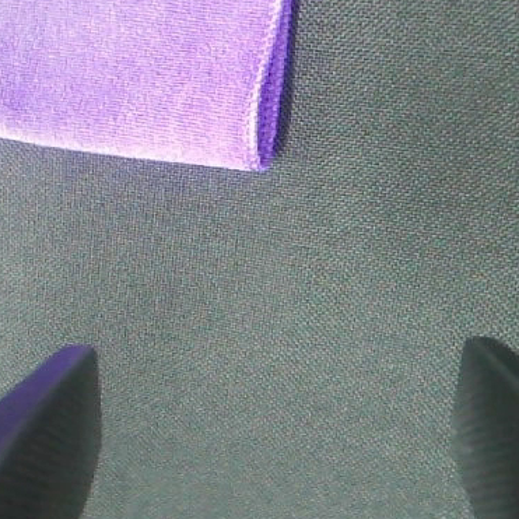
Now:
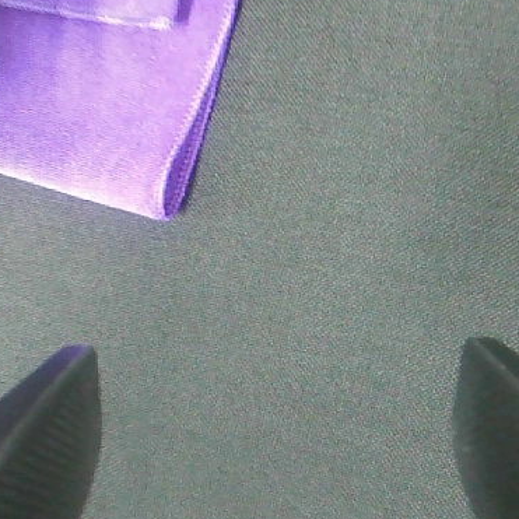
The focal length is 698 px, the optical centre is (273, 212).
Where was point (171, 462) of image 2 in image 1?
[149, 474]
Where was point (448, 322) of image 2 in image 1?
[473, 304]
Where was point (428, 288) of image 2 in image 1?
[447, 264]
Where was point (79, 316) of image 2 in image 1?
[22, 314]
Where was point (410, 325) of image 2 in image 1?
[426, 309]
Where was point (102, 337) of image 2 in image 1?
[53, 337]
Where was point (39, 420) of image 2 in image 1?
on the gripper
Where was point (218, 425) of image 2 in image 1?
[201, 432]
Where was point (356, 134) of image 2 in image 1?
[345, 72]
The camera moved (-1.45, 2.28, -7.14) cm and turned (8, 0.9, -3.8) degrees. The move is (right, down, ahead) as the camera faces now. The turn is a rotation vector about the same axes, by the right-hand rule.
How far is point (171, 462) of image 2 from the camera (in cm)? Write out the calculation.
Match in image 1: (149, 474)
Lens distortion: small
Without the rotation = (149, 474) rotated by (-8, -0.9, 3.8) degrees = (107, 583)
Shift in y = 583 - 462 = 121 px
Pixels from centre = 583 - 212 = 371 px
Depth = (focal length × move down - pixels from centre × move ahead) / shift = (698 × 2.28 - 371 × (-7.14)) / 121 = (1591.44 - (-2648.94)) / 121 = 4240.38 / 121 = 35.0 cm
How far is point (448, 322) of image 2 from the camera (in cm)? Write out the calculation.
Match in image 1: (473, 304)
Lens distortion: small
Without the rotation = (473, 304) rotated by (-8, -0.9, 3.8) degrees = (457, 418)
Shift in y = 418 - 322 = 96 px
Pixels from centre = 418 - 212 = 206 px
Depth = (focal length × move down - pixels from centre × move ahead) / shift = (698 × 2.28 - 206 × (-7.14)) / 96 = (1591.44 - (-1470.84)) / 96 = 3062.28 / 96 = 31.9 cm
